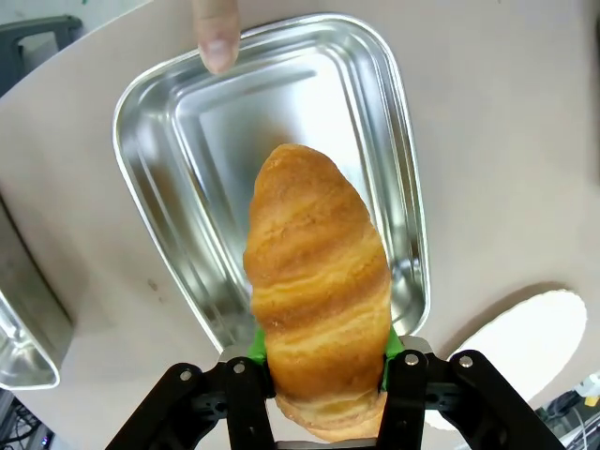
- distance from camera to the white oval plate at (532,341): 29.4 cm.
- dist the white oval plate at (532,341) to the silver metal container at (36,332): 46.0 cm.
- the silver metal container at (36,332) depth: 18.6 cm.
